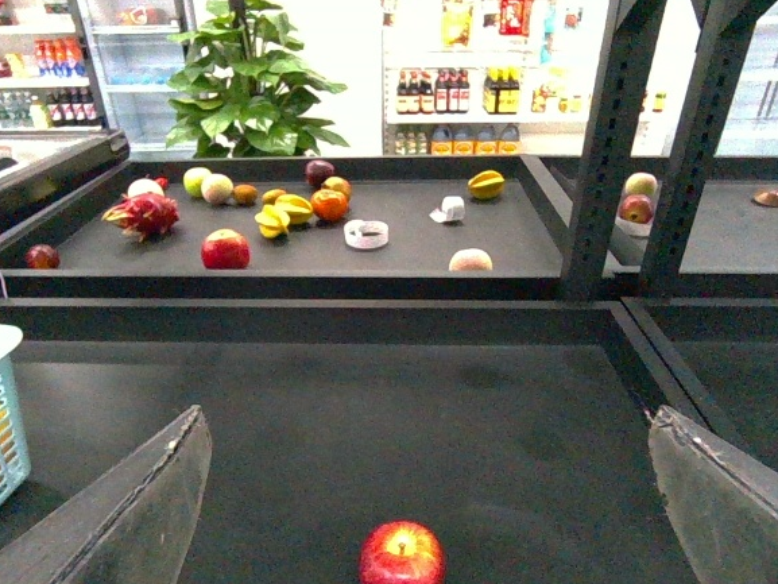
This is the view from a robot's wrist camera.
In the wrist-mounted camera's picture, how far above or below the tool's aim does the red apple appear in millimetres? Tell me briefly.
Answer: 358 mm down in the tool frame.
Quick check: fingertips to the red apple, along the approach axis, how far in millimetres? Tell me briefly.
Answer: 206 mm forward.
